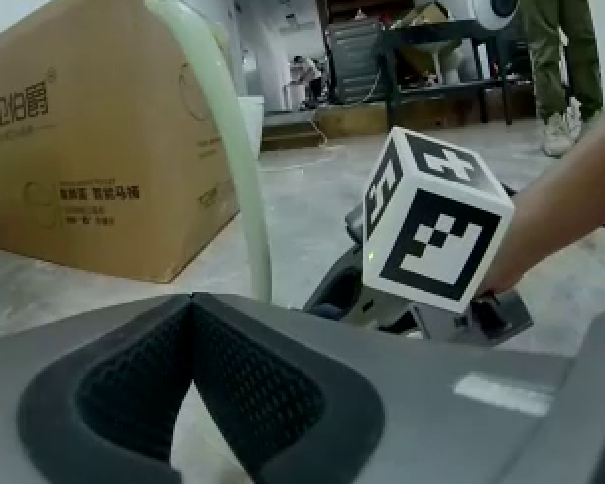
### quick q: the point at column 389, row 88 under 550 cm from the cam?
Yes

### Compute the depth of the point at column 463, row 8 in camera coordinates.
2.541 m

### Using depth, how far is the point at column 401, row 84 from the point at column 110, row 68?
2.943 m

